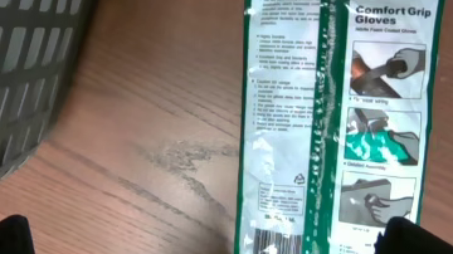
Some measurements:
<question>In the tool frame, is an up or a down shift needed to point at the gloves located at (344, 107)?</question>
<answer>The gripper should go down.</answer>
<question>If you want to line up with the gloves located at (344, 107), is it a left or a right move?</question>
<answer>Right, I think.</answer>
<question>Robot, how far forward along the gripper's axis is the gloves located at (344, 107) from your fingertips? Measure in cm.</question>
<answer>About 18 centimeters, forward only.</answer>
